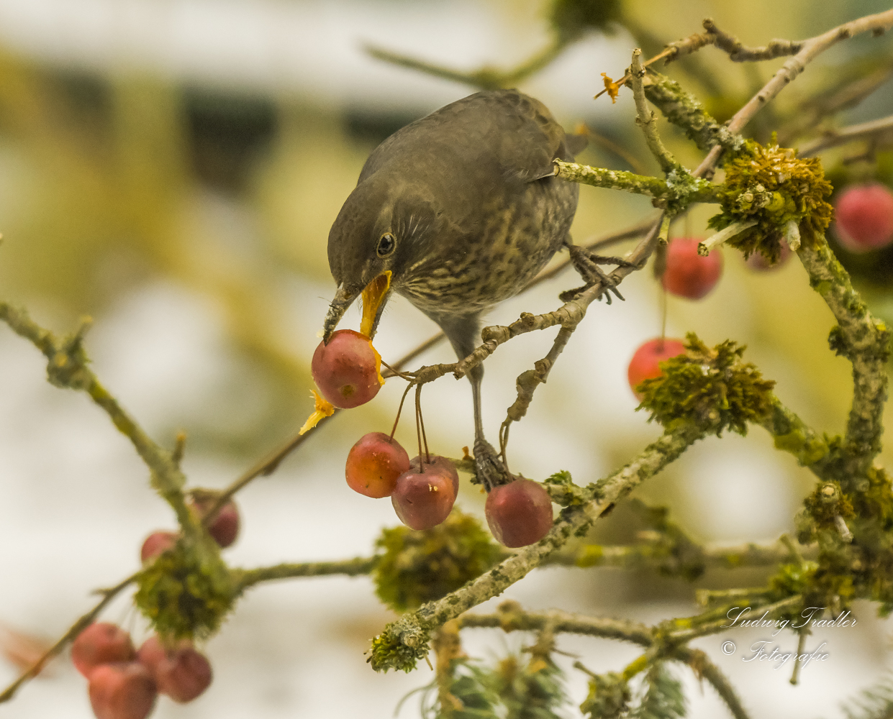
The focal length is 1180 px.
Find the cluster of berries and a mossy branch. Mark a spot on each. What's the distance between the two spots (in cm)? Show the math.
Cluster of berries: pixel (425, 470), depth ≈ 35.8 cm
Mossy branch: pixel (515, 567), depth ≈ 34.5 cm
Gap in the image plane ≈ 3.8 cm
Depth gap = 35.8 − 34.5 = 1.3 cm
Straight-line distance = √(gap in the image plane² + depth gap²) = √(3.8² + 1.3²) = 4.0 cm
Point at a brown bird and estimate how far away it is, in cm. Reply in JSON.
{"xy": [458, 221], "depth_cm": 43.5}
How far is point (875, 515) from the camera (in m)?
0.41
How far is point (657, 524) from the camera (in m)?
0.47
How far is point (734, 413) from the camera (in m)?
0.38
